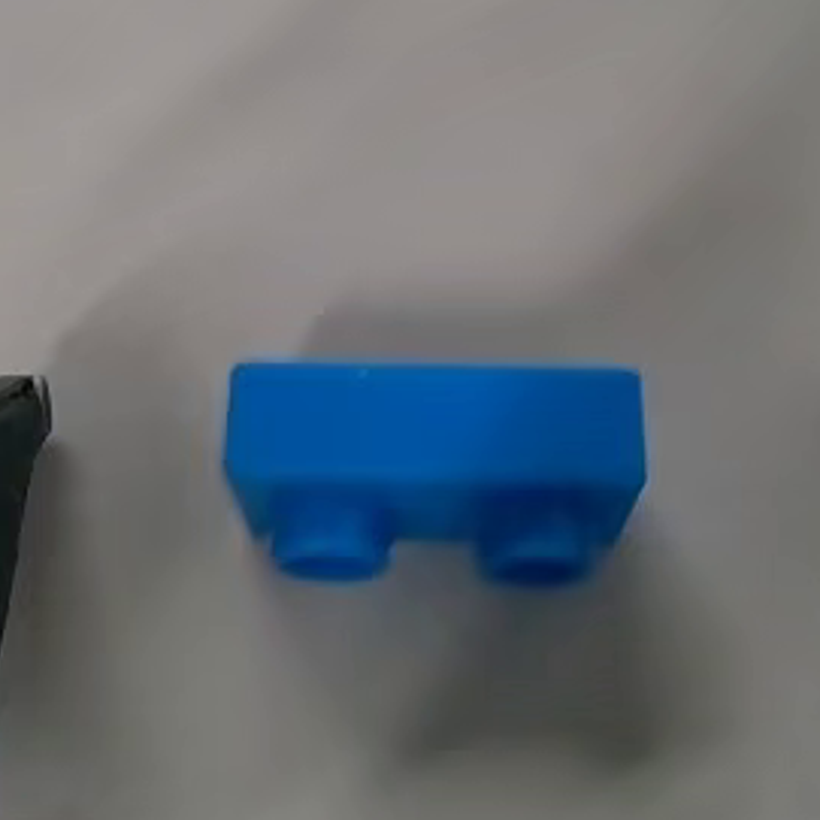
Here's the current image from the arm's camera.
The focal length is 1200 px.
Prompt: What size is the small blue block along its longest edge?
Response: 3.0cm.

